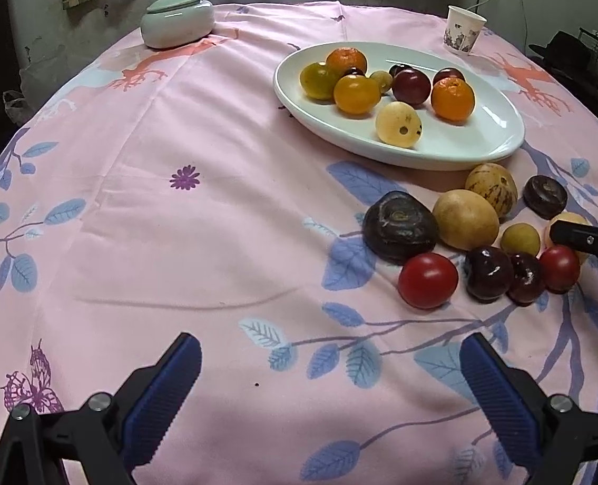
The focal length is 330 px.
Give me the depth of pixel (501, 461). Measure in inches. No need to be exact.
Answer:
4 inches
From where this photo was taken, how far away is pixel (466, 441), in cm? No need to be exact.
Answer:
11 centimetres
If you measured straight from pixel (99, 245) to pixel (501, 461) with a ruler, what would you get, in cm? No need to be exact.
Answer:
27 centimetres
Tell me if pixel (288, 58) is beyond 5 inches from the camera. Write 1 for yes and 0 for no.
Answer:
1
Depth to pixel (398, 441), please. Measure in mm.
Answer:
119 millimetres
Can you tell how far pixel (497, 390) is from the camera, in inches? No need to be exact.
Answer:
3 inches
